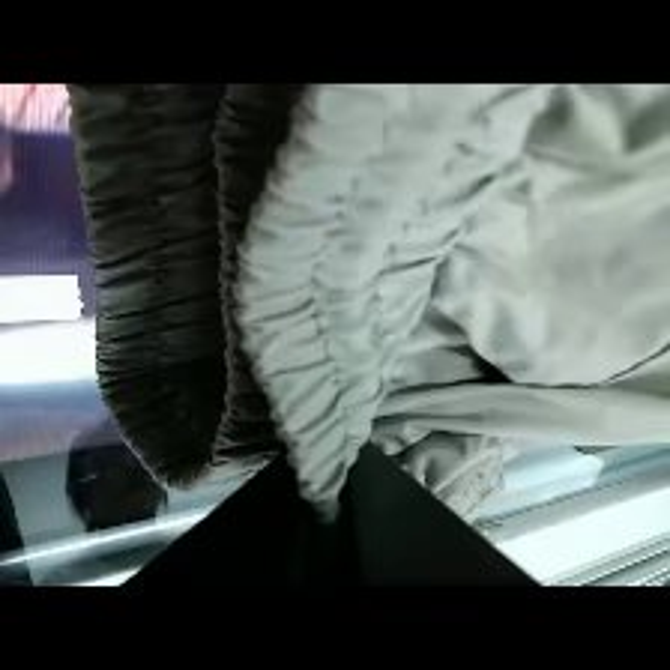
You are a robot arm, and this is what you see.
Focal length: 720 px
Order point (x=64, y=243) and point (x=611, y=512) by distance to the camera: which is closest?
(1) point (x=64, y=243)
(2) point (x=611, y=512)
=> 1
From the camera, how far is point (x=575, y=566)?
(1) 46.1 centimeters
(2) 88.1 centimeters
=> 1
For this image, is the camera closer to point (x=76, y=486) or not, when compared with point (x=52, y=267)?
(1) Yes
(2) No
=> 2
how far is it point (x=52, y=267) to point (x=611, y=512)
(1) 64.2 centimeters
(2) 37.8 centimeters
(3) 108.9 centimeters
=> 2
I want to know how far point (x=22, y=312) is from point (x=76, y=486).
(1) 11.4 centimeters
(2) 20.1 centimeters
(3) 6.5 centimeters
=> 3
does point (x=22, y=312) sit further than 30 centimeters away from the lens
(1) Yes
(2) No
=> 2
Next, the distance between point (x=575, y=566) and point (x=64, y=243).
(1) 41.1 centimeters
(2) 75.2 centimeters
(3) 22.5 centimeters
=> 1
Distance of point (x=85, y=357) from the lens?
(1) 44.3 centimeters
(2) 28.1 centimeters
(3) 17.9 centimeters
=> 3
